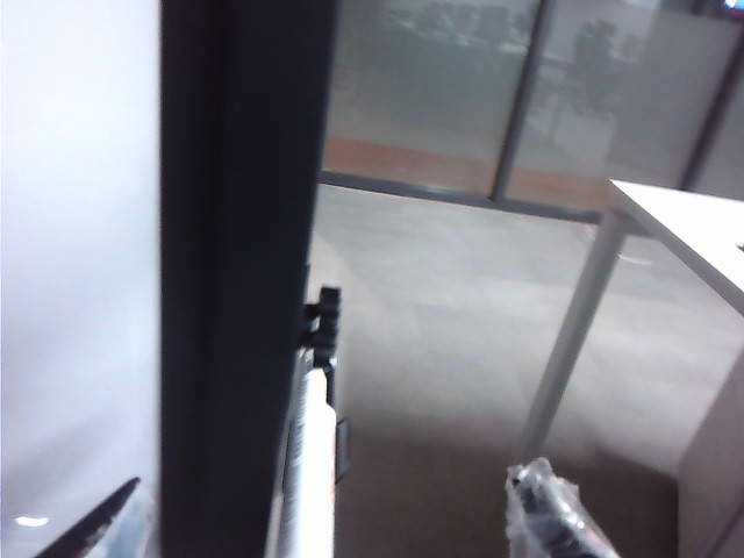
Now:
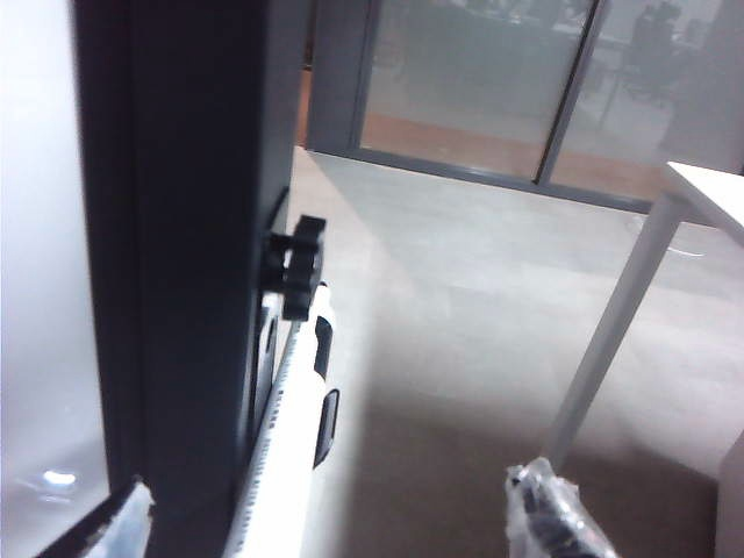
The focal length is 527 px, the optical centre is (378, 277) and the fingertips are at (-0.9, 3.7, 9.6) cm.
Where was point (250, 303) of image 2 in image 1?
[292, 363]
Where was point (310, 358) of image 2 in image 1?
[322, 394]
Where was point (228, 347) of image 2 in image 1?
[275, 398]
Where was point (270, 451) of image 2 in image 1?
[299, 476]
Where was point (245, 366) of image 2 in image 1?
[287, 411]
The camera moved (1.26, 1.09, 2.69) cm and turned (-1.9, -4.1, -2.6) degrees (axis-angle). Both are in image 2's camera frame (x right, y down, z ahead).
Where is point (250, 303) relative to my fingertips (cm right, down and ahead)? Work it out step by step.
Match in image 1: (292, 363)
Lens distortion: small
With the camera's turn undone = (292, 363) rotated by (1.9, 4.1, 2.6) degrees = (327, 341)
Disparity in x = 327 − 250 = 77 px
Pixels from centre = 327 − 378 = -51 px
Depth = (focal length × move right − pixels from centre × move ahead) ÷ disparity = (527 × 1.26 − (-51) × 2.69) ÷ 77 = (664.02 − (-137.19)) ÷ 77 = 801.21 ÷ 77 = 10.4 cm
Right of the camera = (x − centre x) × depth ÷ focal length = (250 − 378) × 10.4 ÷ 527 = -2.5 cm
Down from the camera = (y − centre y) × depth ÷ focal length = (303 − 277) × 10.4 ÷ 527 = 0.5 cm
Offset = (right, down, depth) − fingertips = (-2.5, 0.5, 10.4) − (-0.9, 3.7, 9.6) = (-1.6, -3.2, 0.8) cm
Would closing now pinch that exact spot? no
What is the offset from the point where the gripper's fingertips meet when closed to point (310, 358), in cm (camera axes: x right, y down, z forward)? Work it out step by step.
Match in image 1: (322, 394)
Lens distortion: small
With the camera's turn undone = (322, 394) rotated by (1.9, 4.1, 2.6) degrees = (355, 373)
Disparity in x = 355 − 310 = 45 px
Pixels from centre = 355 − 378 = -23 px
Depth = (focal length × move right − pixels from centre × move ahead) ÷ disparity = (527 × 1.26 − (-23) × 2.69) ÷ 45 = (664.02 − (-61.87)) ÷ 45 = 725.89 ÷ 45 = 16.1 cm
Right of the camera = (x − centre x) × depth ÷ focal length = (310 − 378) × 16.1 ÷ 527 = -2.1 cm
Down from the camera = (y − centre y) × depth ÷ focal length = (358 − 277) × 16.1 ÷ 527 = 2.5 cm
Offset = (right, down, depth) − fingertips = (-2.1, 2.5, 16.1) − (-0.9, 3.7, 9.6) = (-1.2, -1.2, 6.5) cm
Would closing now pinch that exact spot? no
